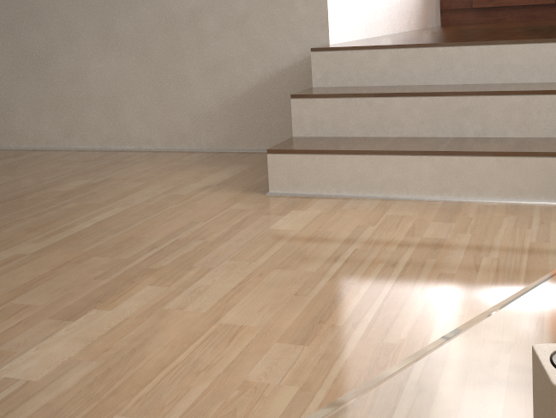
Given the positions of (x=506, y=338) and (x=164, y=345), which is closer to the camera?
(x=506, y=338)

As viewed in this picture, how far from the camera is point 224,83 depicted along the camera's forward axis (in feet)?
10.6

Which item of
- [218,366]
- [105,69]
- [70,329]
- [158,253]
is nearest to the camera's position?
[218,366]

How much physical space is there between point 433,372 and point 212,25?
2.71 metres

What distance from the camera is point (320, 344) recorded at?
135cm

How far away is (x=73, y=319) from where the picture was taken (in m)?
1.54

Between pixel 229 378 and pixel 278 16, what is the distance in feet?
6.95

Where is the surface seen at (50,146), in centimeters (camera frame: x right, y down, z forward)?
(-110, -31, 366)

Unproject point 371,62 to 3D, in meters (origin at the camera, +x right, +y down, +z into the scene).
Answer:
(0.35, -0.54, 2.74)

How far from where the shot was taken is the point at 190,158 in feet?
10.5

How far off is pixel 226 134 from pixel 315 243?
4.83ft

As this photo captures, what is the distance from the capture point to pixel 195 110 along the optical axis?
3.33m

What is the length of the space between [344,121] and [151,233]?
0.83m

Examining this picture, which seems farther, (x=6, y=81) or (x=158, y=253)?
(x=6, y=81)

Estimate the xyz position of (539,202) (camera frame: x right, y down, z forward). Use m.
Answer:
(0.75, -0.02, 2.16)

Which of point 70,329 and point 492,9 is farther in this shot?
point 492,9

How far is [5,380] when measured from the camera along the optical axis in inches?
51.1

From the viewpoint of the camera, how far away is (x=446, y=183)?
7.39 ft

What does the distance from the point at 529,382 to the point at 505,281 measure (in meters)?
0.97

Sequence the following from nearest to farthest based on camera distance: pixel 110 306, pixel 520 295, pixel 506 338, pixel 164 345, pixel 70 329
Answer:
pixel 506 338 < pixel 520 295 < pixel 164 345 < pixel 70 329 < pixel 110 306

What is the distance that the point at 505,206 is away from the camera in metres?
2.16

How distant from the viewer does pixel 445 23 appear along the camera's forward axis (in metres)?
5.72

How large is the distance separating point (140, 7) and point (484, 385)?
9.68 ft
